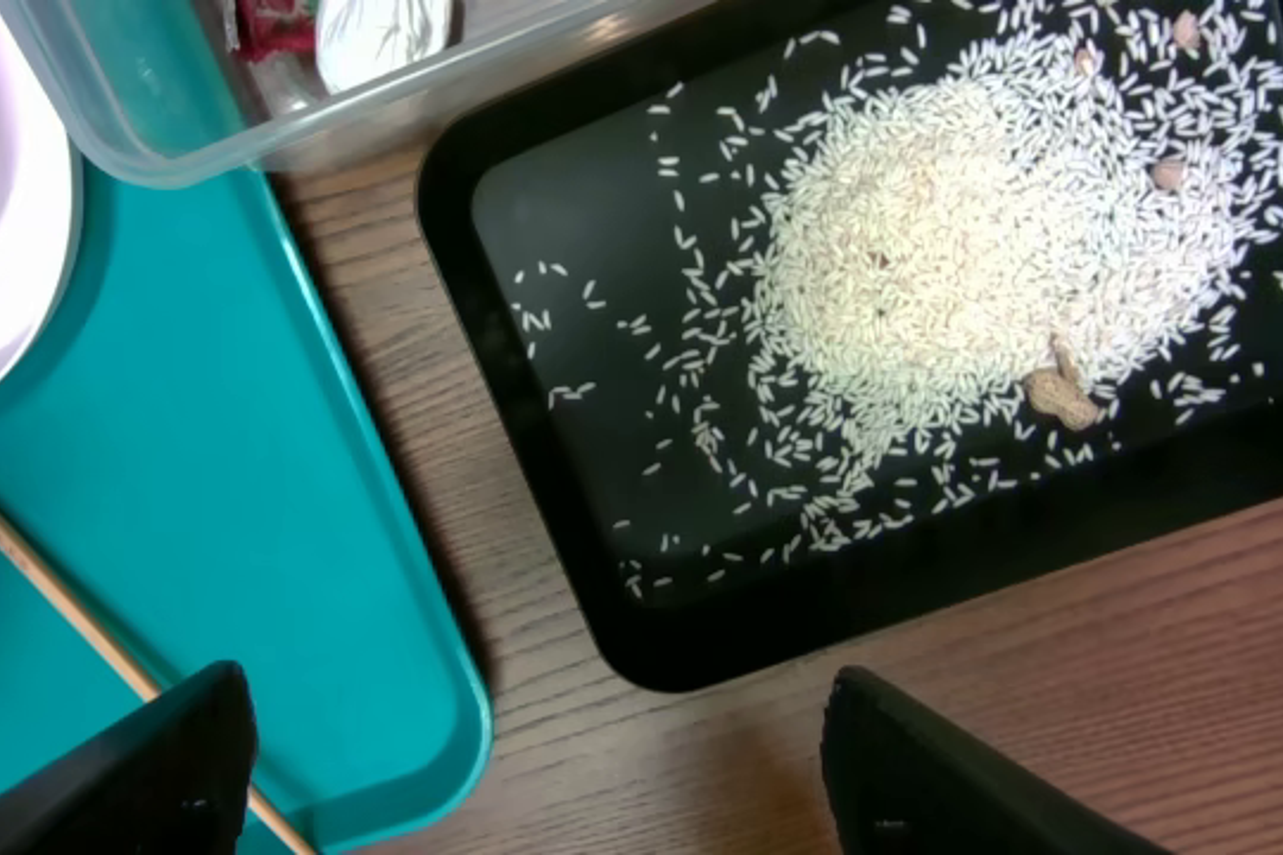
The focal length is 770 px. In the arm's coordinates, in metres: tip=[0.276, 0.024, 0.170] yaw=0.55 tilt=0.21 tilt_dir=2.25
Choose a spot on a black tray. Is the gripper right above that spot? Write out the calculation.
Black tray: pixel (545, 188)
Going straight down, the gripper lands at: (552, 413)
Error right in the picture ≈ -0.003 m
Error up in the picture ≈ 0.073 m
Picture right, in the arm's axes = (cos(yaw), sin(yaw)) = (cos(0.55), sin(0.55)) = (0.853, 0.523)
Picture up, in the arm's axes = (-sin(yaw), cos(yaw)) = (-0.523, 0.853)
Move = error right * picture right + error up * picture up = -0.003 * (0.853, 0.523) + 0.073 * (-0.523, 0.853) = (-0.041, 0.061) m
Target = tip + move = (0.276, 0.024) + (-0.041, 0.061) = (0.235, 0.085) m
Distance to move = sqrt((-0.041)^2 + 0.061^2) = 0.073 m
Lined up (within 0.02 m)? 0.073 >= 0.02, so no
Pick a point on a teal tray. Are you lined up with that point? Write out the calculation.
Teal tray: pixel (169, 447)
Going straight down, the gripper lands at: (552, 413)
Error right in the picture ≈ -0.137 m
Error up in the picture ≈ -0.015 m
Picture right, in the arm's axes = (cos(yaw), sin(yaw)) = (cos(0.55), sin(0.55)) = (0.853, 0.523)
Picture up, in the arm's axes = (-sin(yaw), cos(yaw)) = (-0.523, 0.853)
Move = error right * picture right + error up * picture up = -0.137 * (0.853, 0.523) + (-0.015) * (-0.523, 0.853) = (-0.109, -0.084) m
Target = tip + move = (0.276, 0.024) + (-0.109, -0.084) = (0.167, -0.060) m
Distance to move = sqrt((-0.109)^2 + (-0.084)^2) = 0.138 m
Lined up (within 0.02 m)? 0.138 >= 0.02, so no
